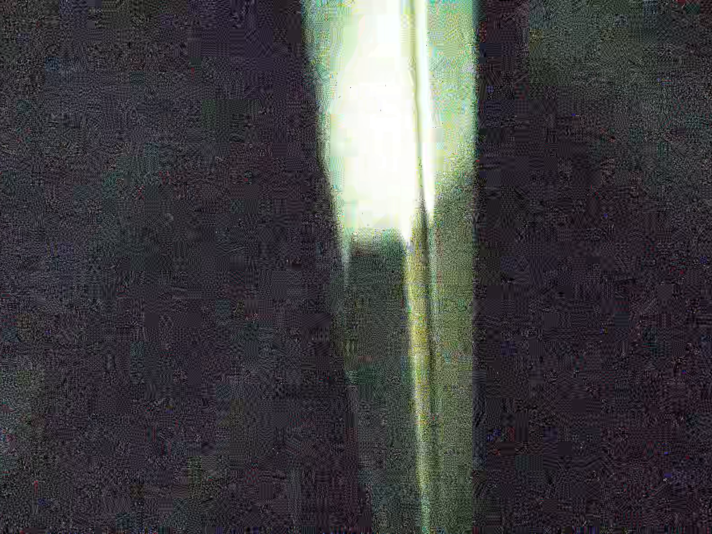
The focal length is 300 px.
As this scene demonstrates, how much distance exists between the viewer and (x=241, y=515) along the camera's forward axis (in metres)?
0.028

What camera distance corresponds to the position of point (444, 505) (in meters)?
0.029

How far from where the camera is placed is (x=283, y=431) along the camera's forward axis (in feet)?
0.085

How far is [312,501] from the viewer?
0.106 ft

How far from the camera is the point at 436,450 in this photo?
0.90 inches

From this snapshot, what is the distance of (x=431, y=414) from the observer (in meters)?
0.023

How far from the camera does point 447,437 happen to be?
0.072ft

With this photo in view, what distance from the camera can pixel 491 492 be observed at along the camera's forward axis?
0.026m
